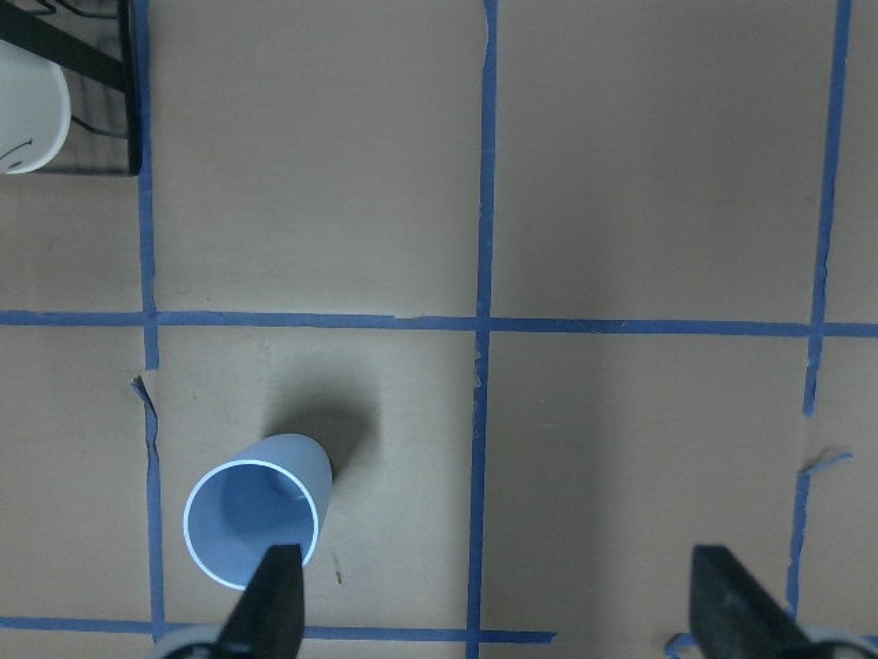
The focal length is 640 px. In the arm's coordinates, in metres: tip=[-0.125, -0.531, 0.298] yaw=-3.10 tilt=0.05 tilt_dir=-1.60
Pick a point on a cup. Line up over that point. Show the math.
Cup: pixel (261, 512)
Where the gripper would land: (461, 384)
Gap right in the picture ≈ -0.144 m
Gap up in the picture ≈ -0.086 m
Picture right, in the arm's axes = (cos(yaw), sin(yaw)) = (cos(-3.10), sin(-3.10)) = (-0.999, -0.042)
Picture up, in the arm's axes = (-sin(yaw), cos(yaw)) = (0.042, -0.999)
Move = gap right × picture right + gap up × picture up = -0.144 × (-0.999, -0.042) + (-0.086) × (0.042, -0.999) = (0.140, 0.092) m
Goal = tip + move = (-0.125, -0.531) + (0.140, 0.092) = (0.015, -0.439) m
Distance to move = √(0.140² + 0.092²) = 0.168 m
Lined up already (within 0.02 m)? 0.168 ≥ 0.02, so no
